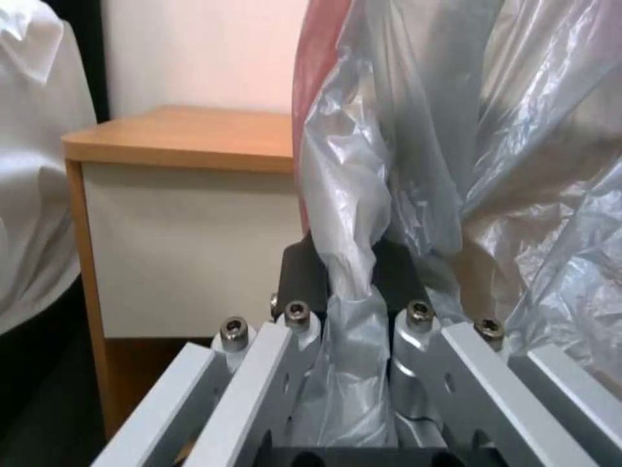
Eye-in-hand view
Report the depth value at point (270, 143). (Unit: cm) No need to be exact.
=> Point (270, 143) sits about 34 cm away.
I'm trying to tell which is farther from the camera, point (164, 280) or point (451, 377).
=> It's point (164, 280).
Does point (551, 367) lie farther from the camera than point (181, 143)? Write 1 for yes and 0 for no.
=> 0
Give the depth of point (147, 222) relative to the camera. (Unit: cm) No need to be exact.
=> Depth: 30 cm.
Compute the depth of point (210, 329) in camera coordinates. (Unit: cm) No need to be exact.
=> Roughly 34 cm.
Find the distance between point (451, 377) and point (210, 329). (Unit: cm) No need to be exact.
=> ~30 cm
